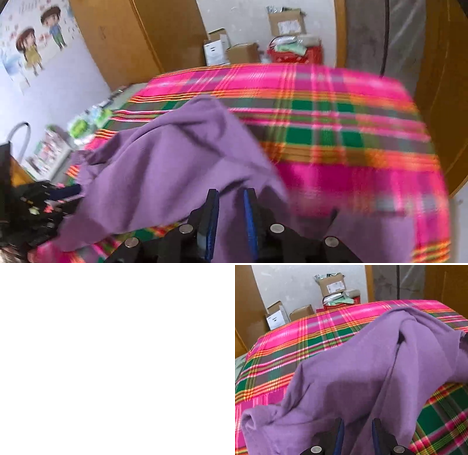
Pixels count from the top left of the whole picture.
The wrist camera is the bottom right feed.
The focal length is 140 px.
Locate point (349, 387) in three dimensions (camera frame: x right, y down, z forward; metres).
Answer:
(-0.003, 0.033, 0.169)

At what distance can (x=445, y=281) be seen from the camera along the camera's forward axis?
1.08 m

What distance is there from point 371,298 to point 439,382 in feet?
4.21

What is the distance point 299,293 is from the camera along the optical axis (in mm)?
1120

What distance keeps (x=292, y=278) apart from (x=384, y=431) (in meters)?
1.33

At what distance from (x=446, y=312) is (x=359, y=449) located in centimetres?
53.7

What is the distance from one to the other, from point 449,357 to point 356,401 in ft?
0.49

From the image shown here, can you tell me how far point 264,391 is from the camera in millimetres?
243

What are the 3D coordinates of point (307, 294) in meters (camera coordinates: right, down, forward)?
(-0.391, -0.602, 1.142)

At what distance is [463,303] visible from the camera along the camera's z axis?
3.000ft

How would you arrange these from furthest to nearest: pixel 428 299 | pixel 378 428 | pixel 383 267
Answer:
pixel 428 299
pixel 383 267
pixel 378 428

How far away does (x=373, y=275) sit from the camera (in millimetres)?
1373

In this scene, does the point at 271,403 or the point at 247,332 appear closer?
the point at 271,403

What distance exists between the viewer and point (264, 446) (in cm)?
14.7

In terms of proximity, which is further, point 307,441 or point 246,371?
point 246,371

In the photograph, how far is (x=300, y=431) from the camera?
0.15m

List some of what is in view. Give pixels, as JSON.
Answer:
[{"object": "wooden door", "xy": [463, 273]}, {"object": "purple garment", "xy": [360, 370]}]

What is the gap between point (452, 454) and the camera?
115 millimetres
